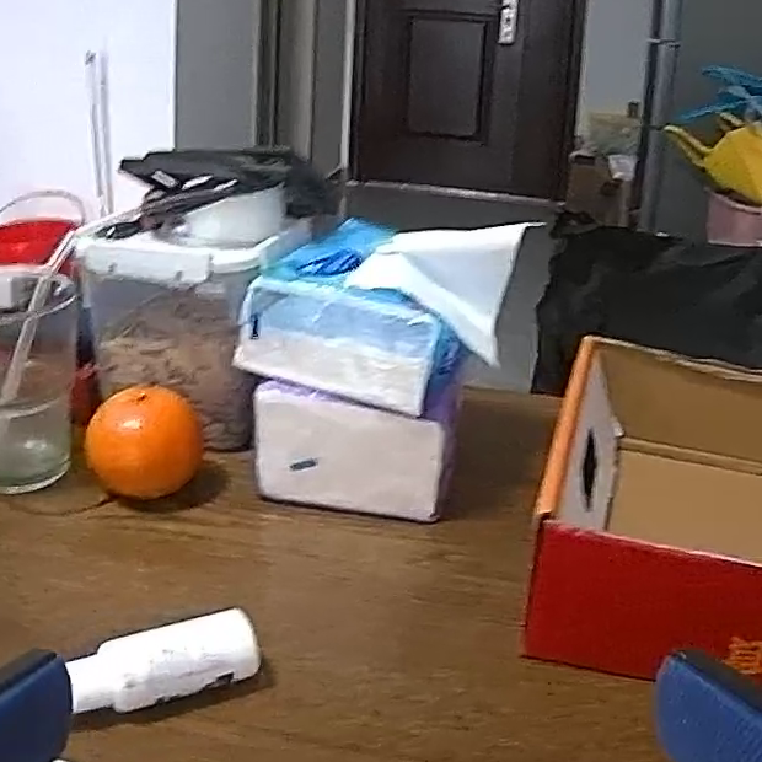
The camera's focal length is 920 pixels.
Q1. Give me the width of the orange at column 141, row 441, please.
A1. 6.2 cm

